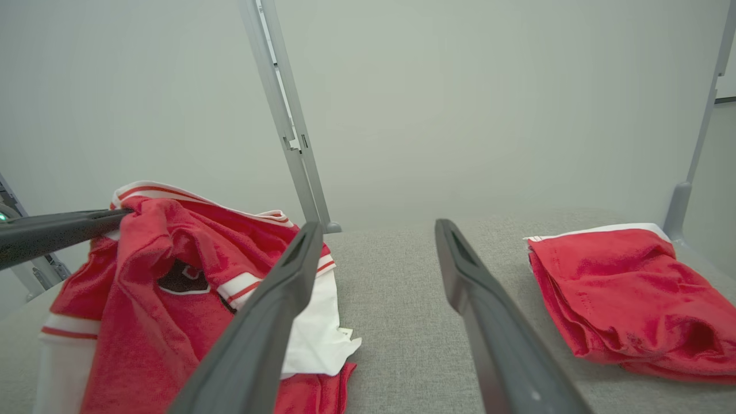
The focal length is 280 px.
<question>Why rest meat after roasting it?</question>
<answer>Resting lets the juices settle so the meat stays moist when cut.</answer>
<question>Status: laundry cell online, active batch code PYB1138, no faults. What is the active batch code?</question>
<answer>PYB1138</answer>
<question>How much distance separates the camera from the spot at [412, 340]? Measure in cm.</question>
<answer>26.7 cm</answer>
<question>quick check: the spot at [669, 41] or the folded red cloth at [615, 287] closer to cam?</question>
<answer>The folded red cloth at [615, 287]</answer>
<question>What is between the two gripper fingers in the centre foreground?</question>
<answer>Nothing, it's empty</answer>
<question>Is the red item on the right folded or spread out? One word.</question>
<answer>Folded</answer>
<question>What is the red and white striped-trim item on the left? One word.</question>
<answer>Garment</answer>
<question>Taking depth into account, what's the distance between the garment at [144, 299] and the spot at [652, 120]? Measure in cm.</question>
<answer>97.4 cm</answer>
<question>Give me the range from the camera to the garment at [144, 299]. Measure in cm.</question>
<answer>15.2 cm</answer>
